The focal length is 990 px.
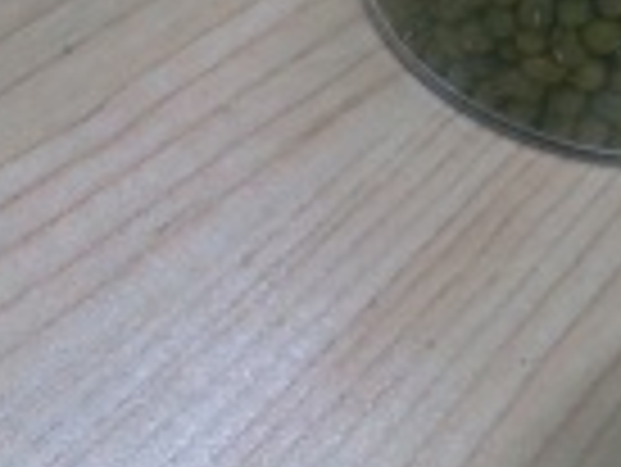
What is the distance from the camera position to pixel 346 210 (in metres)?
0.102

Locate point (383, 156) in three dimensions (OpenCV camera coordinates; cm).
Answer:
(0.7, -0.8, 10.6)

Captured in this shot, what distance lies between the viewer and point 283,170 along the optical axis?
4.07 inches

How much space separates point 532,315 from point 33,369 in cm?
4.8

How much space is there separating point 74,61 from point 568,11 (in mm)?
50

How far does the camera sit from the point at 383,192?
4.07 inches

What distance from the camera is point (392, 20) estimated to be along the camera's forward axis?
0.109 metres

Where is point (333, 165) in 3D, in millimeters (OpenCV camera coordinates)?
(2, -7, 104)

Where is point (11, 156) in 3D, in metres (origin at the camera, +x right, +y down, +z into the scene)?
(-0.031, -0.008, 0.099)

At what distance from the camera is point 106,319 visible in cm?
9.1

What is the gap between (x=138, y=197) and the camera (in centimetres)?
9.9

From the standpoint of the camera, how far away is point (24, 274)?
0.303 feet

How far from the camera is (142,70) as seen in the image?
107 millimetres

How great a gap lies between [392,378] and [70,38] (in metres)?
0.051

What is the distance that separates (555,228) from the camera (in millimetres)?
105
